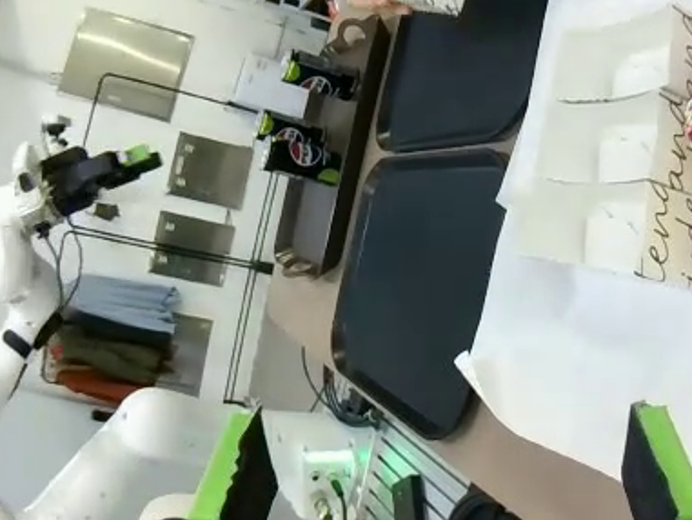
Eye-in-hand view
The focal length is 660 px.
In this image, the depth of the point at [587, 491] is roughly 39.5 cm.
In this image, the depth of the point at [304, 475] is roughly 106.8 cm.
In this image, the depth of the point at [565, 4] is roughly 44.7 cm.
In this image, the depth of the point at [507, 106] is roughly 56.7 cm.
In this image, the depth of the point at [59, 377] is roughly 428.2 cm.
